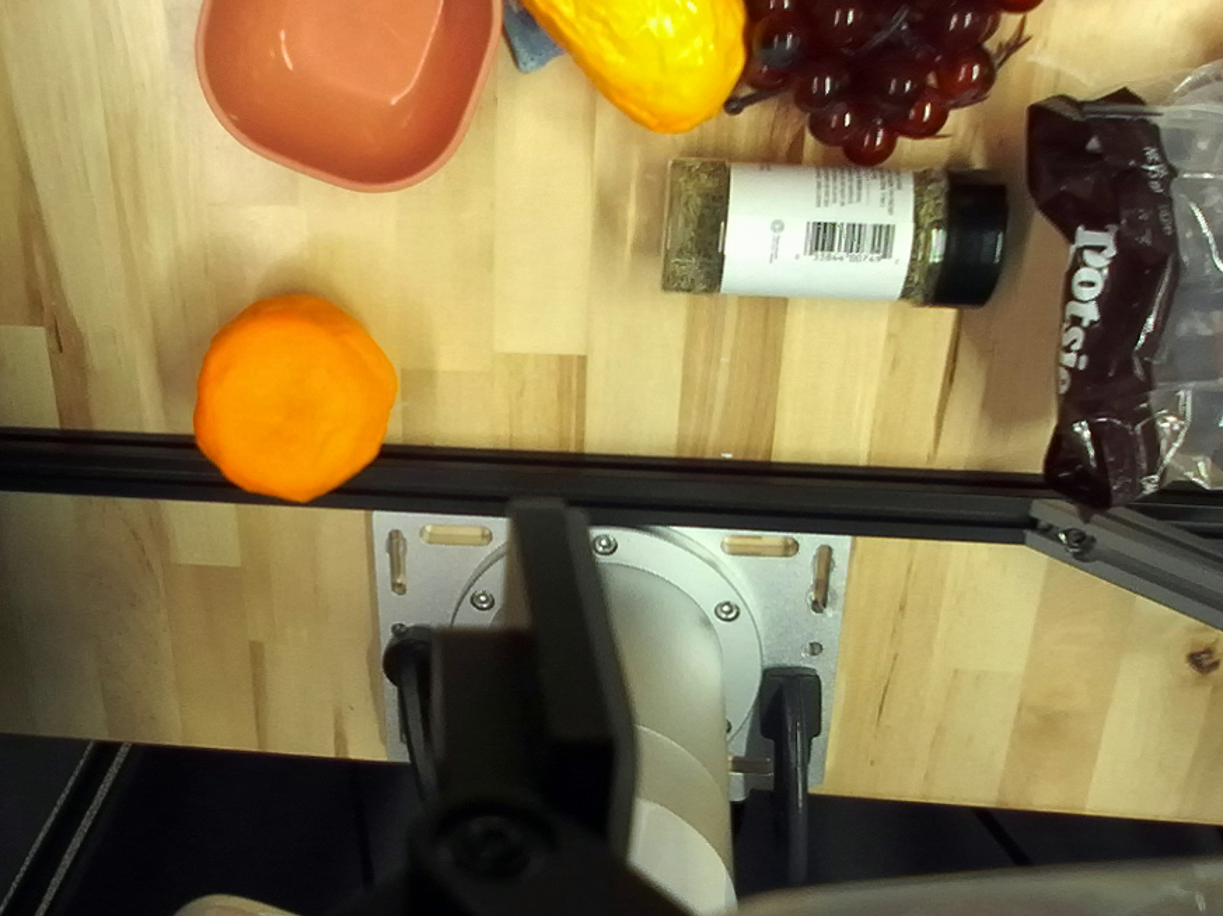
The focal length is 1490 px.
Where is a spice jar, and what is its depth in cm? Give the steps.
Pixel: (783, 231)
Endpoints: (665, 224), (1005, 242)
Apparent size = sqrt((1005 - 665)^2 + (242 - 224)^2) = 340 px
True size: about 10.6 cm
Distance from the camera = focal length * true size / apparent size = 1490 * 10.6 / 340 = 46.5 cm
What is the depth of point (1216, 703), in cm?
58.5
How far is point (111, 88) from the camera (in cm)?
53.3
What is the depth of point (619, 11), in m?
0.444
